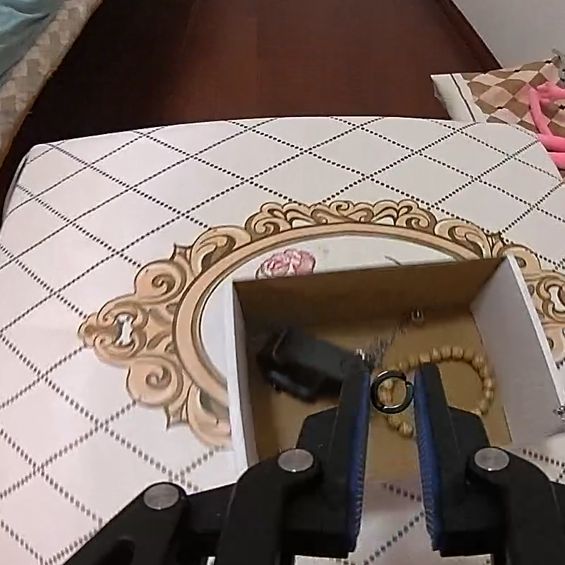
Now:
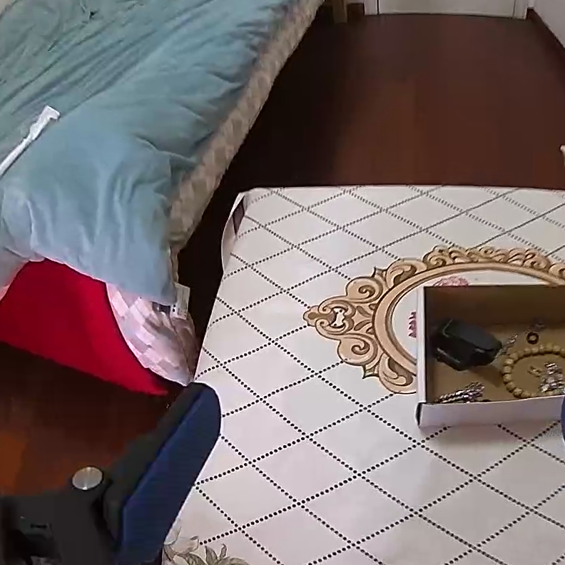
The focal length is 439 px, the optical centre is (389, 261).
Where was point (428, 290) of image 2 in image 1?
[244, 287]
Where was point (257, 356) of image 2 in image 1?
[25, 401]
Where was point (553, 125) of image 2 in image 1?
[420, 59]
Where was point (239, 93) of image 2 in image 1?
[39, 27]
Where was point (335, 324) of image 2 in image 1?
[121, 341]
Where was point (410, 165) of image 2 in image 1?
[254, 104]
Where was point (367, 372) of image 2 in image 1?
[172, 418]
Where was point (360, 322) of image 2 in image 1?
[156, 336]
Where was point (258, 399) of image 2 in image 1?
[35, 471]
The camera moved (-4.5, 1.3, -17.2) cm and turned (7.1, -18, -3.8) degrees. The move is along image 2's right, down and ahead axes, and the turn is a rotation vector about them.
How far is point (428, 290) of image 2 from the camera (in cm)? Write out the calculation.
Match in image 1: (244, 287)
Lens distortion: too large to triangulate
Depth ~ 41.8 cm
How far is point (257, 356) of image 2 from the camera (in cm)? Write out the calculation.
Match in image 1: (25, 401)
Lens distortion: too large to triangulate
Depth ~ 44.7 cm
